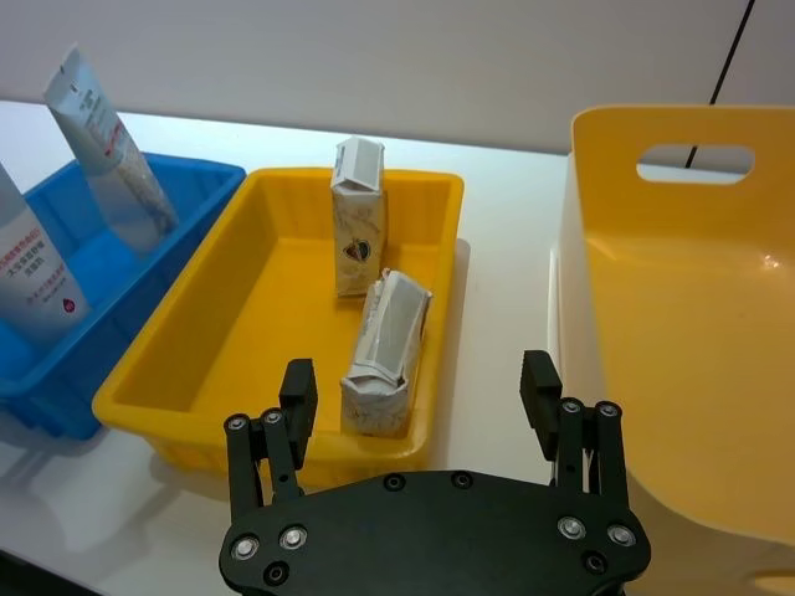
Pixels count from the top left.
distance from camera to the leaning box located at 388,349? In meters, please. 0.20 meters
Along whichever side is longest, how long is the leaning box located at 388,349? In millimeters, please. 74 millimeters
